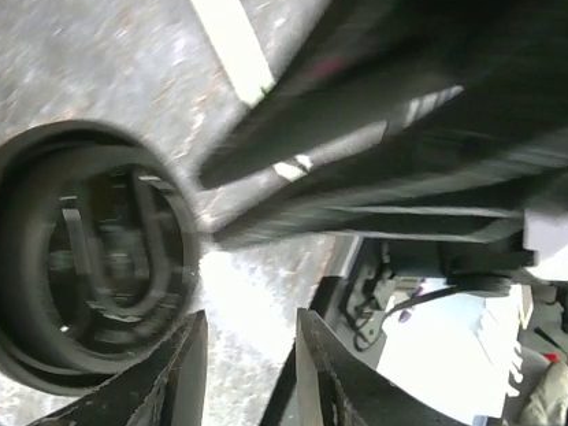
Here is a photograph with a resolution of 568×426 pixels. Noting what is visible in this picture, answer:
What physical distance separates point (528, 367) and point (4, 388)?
4.857ft

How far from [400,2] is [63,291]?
0.110 m

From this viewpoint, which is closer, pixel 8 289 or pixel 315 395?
pixel 315 395

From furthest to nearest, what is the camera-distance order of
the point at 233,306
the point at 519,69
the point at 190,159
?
the point at 233,306 → the point at 190,159 → the point at 519,69

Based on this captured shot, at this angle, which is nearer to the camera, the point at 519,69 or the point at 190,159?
the point at 519,69

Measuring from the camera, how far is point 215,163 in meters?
0.153

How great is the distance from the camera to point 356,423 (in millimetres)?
73

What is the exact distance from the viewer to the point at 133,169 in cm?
16.3

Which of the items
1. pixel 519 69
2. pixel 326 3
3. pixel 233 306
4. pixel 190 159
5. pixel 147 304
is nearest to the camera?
pixel 519 69

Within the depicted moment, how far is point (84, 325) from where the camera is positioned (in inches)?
5.88

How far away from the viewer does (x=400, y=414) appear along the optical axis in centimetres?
7.7

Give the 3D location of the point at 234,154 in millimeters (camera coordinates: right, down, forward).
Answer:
(-14, -16, 149)

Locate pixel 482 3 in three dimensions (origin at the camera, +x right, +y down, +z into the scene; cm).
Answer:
(4.2, -4.4, 12.0)

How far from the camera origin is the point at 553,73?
0.260ft

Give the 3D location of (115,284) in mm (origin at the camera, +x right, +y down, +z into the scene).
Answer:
(-51, 21, 158)

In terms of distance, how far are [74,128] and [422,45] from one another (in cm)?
10.0

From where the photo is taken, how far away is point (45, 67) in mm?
257

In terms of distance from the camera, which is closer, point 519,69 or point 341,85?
point 519,69

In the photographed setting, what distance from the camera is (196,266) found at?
18.9 centimetres

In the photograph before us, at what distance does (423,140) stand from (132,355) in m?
0.111

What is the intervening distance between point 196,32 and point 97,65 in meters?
0.082

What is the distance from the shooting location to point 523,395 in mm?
1413

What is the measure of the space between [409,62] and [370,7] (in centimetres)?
2.8
